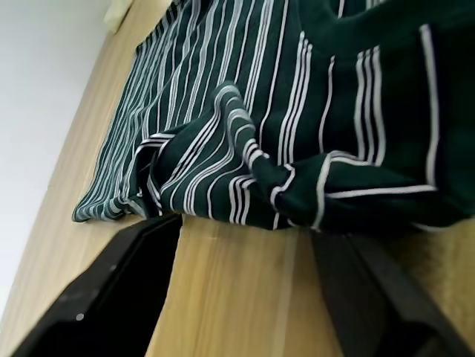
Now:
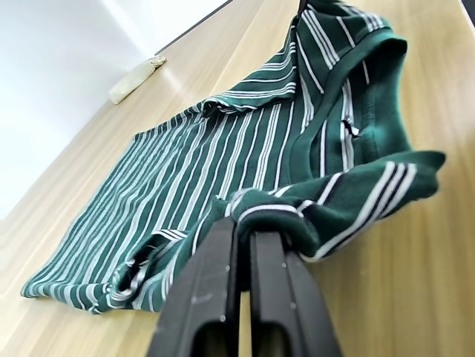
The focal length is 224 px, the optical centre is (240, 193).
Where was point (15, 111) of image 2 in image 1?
[24, 70]
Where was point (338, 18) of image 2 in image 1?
out of view
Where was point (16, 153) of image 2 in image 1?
[41, 114]
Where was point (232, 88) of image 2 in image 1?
out of view
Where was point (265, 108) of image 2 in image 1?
out of view
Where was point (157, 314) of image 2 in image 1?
hidden
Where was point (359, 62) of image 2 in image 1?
out of view
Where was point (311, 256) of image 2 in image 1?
on the gripper
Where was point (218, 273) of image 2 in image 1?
on the gripper
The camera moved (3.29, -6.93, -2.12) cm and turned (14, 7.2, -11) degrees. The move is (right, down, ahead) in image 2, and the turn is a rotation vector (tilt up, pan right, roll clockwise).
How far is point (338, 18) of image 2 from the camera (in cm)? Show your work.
Same point in image 1: out of view, so can't triangulate
Estimated depth ≈ 16.7 cm
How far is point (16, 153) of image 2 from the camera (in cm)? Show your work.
Same point in image 1: (41, 114)
Lens distortion: small
Without the rotation = (41, 114) rotated by (-14, -7.2, 11) degrees = (19, 126)
Parallax in y = 126 - 153 = -27 px
Pixels from centre = 126 - 193 = -67 px
Depth = (focal length × move down - pixels from centre × move ahead) / parallax = (224 × (-6.93) - (-67) × (-2.12)) / (-27) = (-1552.32 - 142.04) / (-27) = -1694.36 / (-27) = 62.8 cm
